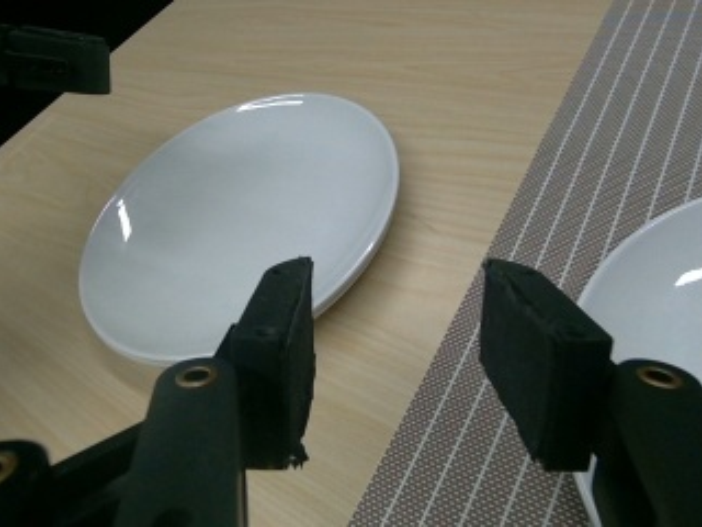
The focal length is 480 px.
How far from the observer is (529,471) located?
0.173m

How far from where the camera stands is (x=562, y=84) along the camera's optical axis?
29.7 centimetres

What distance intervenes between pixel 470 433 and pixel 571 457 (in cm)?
12.1

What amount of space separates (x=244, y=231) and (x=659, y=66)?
268 millimetres

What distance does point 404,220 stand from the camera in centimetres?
26.7

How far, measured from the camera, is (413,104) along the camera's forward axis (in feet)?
1.070

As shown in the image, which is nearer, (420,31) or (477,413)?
(477,413)

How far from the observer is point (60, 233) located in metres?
0.360

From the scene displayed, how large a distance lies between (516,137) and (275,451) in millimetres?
255

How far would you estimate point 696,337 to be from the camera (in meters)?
0.182

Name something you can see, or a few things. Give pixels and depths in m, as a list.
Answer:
- larger plate [244,207]: 0.308 m
- grey striped placemat [661,132]: 0.249 m

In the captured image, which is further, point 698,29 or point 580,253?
point 698,29

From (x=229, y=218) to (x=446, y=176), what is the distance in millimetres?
138

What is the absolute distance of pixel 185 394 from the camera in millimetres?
65

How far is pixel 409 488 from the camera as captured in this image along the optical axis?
18.3cm

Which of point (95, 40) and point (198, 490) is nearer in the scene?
point (198, 490)

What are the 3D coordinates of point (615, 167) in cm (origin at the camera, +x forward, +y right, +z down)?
(24.4, 13.7, -4.9)

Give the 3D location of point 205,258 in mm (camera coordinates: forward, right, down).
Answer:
(290, -89, -3)
